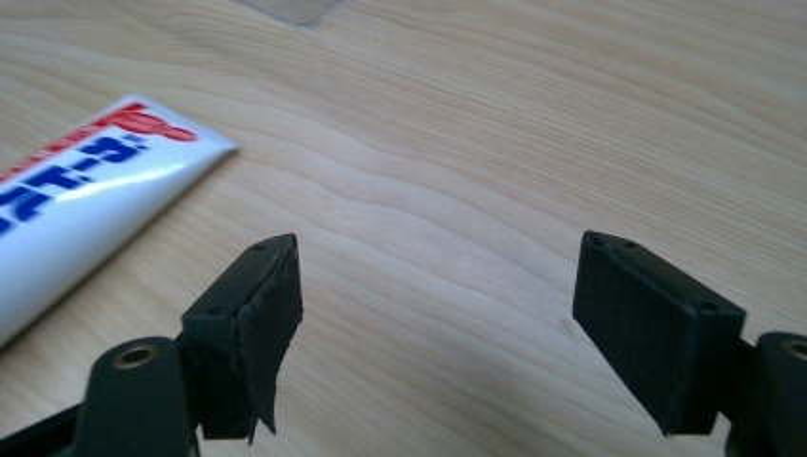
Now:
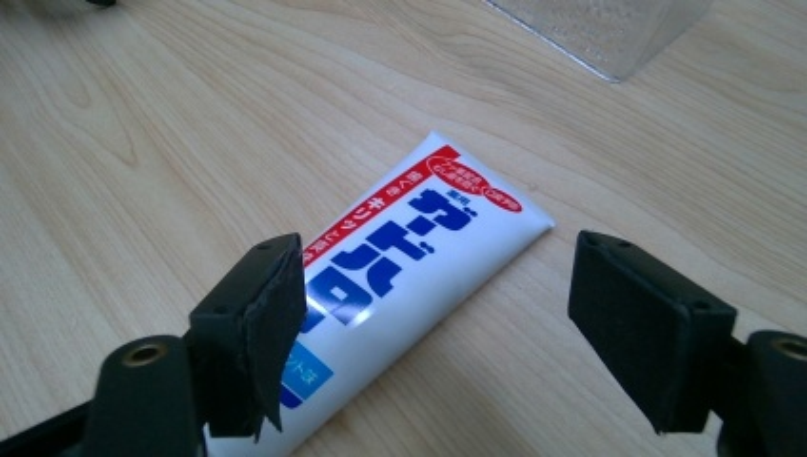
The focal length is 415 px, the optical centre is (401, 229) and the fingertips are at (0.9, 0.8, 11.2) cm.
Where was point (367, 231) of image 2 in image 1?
[27, 176]
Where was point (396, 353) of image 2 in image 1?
[68, 275]
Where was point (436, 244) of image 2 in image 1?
[97, 176]
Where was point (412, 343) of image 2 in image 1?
[87, 264]
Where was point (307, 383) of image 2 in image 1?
out of view
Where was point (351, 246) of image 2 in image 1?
[5, 190]
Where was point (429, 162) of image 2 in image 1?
[112, 117]
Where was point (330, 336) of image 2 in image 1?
out of view
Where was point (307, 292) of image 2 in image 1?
out of view
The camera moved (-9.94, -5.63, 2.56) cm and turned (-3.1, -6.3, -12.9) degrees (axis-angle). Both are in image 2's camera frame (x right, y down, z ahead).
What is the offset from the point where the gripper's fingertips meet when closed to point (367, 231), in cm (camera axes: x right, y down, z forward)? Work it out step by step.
Match in image 1: (27, 176)
Lens distortion: small
Without the rotation = (27, 176) rotated by (3.1, 6.3, 12.9) degrees = (120, 87)
Disparity in x = 120 − 367 = -247 px
Pixels from centre = 120 − 401 = -281 px
Depth = (focal length × move right − pixels from centre × move ahead) ÷ disparity = (415 × (-9.94) − (-281) × 2.56) ÷ (-247) = (-4125.1 − (-719.36)) ÷ (-247) = -3405.74 ÷ (-247) = 13.8 cm
Right of the camera = (x − centre x) × depth ÷ focal length = (367 − 401) × 13.8 ÷ 415 = -1.1 cm
Down from the camera = (y − centre y) × depth ÷ focal length = (231 − 229) × 13.8 ÷ 415 = 0.1 cm
Offset = (right, down, depth) − fingertips = (-1.1, 0.1, 13.8) − (0.9, 0.8, 11.2) = (-2.0, -0.7, 2.6) cm
Between the fingers? no
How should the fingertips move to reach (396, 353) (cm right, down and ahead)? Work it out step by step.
Match in image 1: (68, 275)
Lens distortion: small
Without the rotation = (68, 275) rotated by (3.1, 6.3, 12.9) degrees = (138, 185)
Disparity in x = 138 − 396 = -258 px
Pixels from centre = 138 − 401 = -263 px
Depth = (focal length × move right − pixels from centre × move ahead) ÷ disparity = (415 × (-9.94) − (-263) × 2.56) ÷ (-258) = (-4125.1 − (-673.28)) ÷ (-258) = -3451.82 ÷ (-258) = 13.4 cm
Right of the camera = (x − centre x) × depth ÷ focal length = (396 − 401) × 13.4 ÷ 415 = -0.2 cm
Down from the camera = (y − centre y) × depth ÷ focal length = (353 − 229) × 13.4 ÷ 415 = 4.0 cm
Offset = (right, down, depth) − fingertips = (-0.2, 4.0, 13.4) − (0.9, 0.8, 11.2) = (-1.1, 3.2, 2.2) cm
Between the fingers? no
